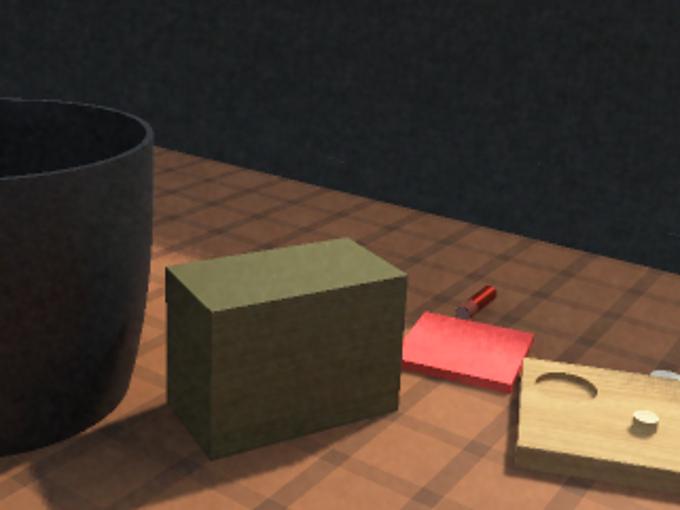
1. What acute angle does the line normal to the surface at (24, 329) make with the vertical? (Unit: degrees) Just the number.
85
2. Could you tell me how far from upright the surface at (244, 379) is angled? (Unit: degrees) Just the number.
0
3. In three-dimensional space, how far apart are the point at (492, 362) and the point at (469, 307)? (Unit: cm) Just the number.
7
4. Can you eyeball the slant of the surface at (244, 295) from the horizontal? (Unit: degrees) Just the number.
2
